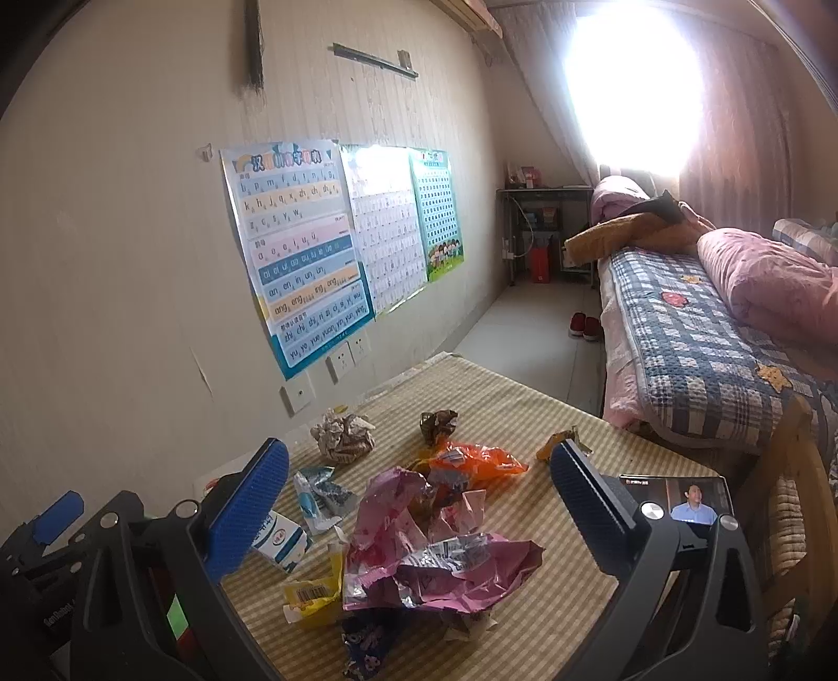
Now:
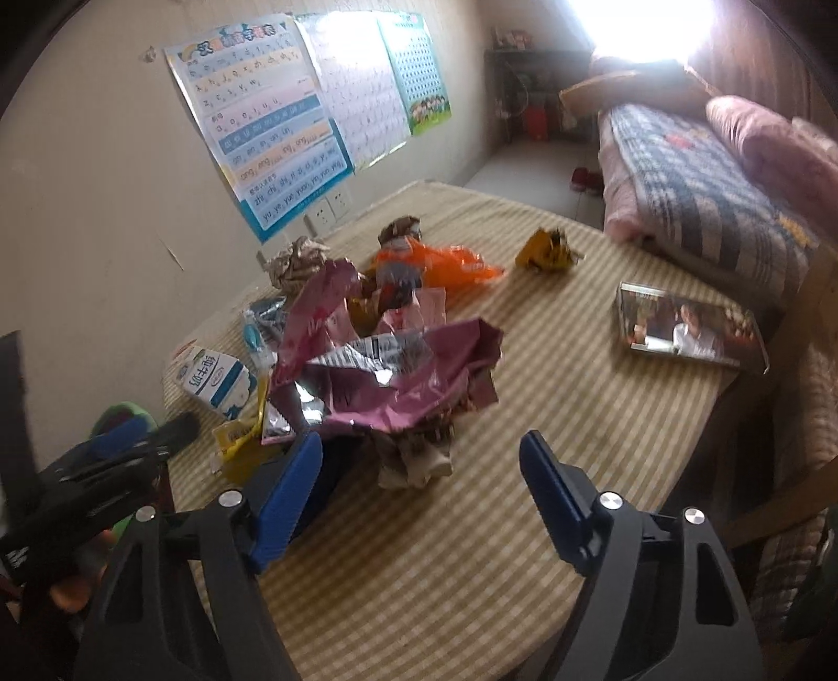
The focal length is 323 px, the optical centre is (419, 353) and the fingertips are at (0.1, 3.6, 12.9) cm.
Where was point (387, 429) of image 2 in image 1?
[468, 611]
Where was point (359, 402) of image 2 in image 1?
[434, 587]
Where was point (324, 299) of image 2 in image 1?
[398, 502]
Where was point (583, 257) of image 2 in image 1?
[590, 451]
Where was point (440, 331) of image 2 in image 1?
[500, 545]
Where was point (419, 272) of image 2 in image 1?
[468, 477]
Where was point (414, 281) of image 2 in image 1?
[462, 484]
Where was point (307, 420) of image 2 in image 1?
[404, 604]
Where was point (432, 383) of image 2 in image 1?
[495, 581]
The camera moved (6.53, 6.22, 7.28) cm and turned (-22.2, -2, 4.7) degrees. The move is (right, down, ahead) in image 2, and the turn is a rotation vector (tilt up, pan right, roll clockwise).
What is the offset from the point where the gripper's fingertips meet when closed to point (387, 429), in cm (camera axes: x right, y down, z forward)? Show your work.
Match in image 1: (468, 611)
Lens distortion: too large to triangulate
Depth by eye: about 14.4 cm
Right of the camera = (x - centre x) * depth / focal length = (387 - 419) * 14.4 / 323 = -1.4 cm
Down from the camera = (y - centre y) * depth / focal length = (429 - 353) * 14.4 / 323 = 3.4 cm
Offset = (right, down, depth) - fingertips = (-1.4, 3.4, 14.4) - (0.1, 3.6, 12.9) = (-1.5, -0.2, 1.5) cm
Between the fingers? maybe
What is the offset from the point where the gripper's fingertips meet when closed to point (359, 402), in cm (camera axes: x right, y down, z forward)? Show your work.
Match in image 1: (434, 587)
Lens distortion: too large to triangulate
Depth by eye: about 16.9 cm
Right of the camera: about -3.3 cm
Down from the camera: about 2.6 cm
Offset = (right, down, depth) - fingertips = (-3.3, 2.6, 16.9) - (0.1, 3.6, 12.9) = (-3.4, -1.0, 4.0) cm
Between the fingers? no
